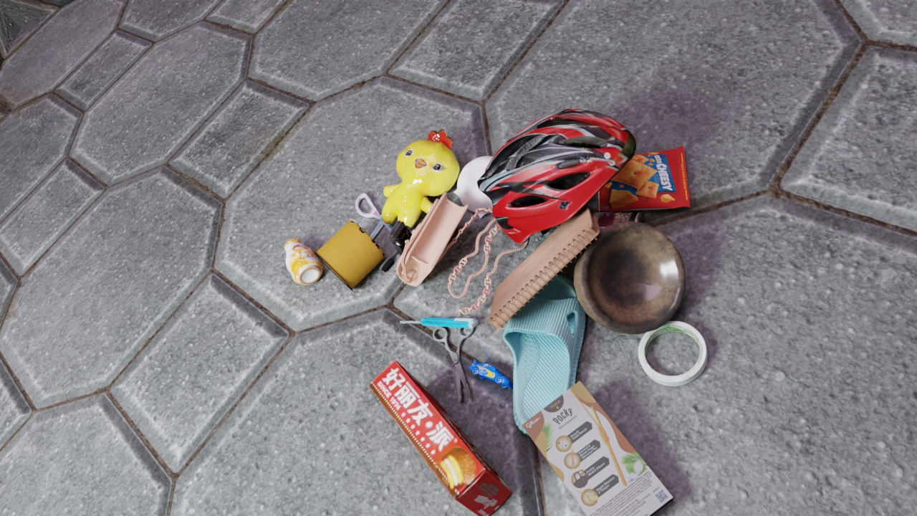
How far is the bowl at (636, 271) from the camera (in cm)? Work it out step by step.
Edge pixels: (629, 221), (629, 334)
Real span ≈ 16.6 cm
Span in the image = 334 - 221 = 113 px
Focal length ≈ 660 px
Depth = focal length · real span / span in the image = 660 · 16.6 / 113 = 97.0 cm
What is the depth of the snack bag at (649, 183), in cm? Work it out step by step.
Edge pixels: (597, 195), (688, 185)
Real span ≈ 15.3 cm
Span in the image = √((688 - 597)² + (195 - 185)²) = 92 px
Depth = focal length · real span / span in the image = 660 · 15.3 / 92 = 109.8 cm
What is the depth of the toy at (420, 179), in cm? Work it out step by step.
Edge pixels: (451, 141), (381, 214)
Real span ≈ 19.8 cm
Span in the image = √((451 - 381)² + (214 - 141)²) = 101 px
Depth = focal length · real span / span in the image = 660 · 19.8 / 101 = 129.4 cm
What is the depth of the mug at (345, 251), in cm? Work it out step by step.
Edge pixels: (332, 236), (369, 273)
Real span ≈ 9.9 cm
Span in the image = √((369 - 332)² + (273 - 236)²) = 52 px
Depth = focal length · real span / span in the image = 660 · 9.9 / 52 = 125.7 cm
